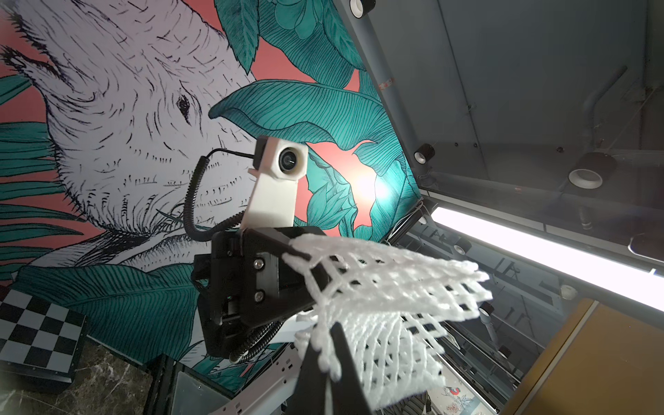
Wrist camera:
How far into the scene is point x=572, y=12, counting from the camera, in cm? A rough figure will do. 163
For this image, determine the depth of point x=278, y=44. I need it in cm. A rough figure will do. 59
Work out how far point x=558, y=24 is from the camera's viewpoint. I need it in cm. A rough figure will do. 171
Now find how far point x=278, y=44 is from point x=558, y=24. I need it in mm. 2306
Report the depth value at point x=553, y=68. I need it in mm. 1883
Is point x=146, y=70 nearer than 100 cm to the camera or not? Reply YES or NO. YES
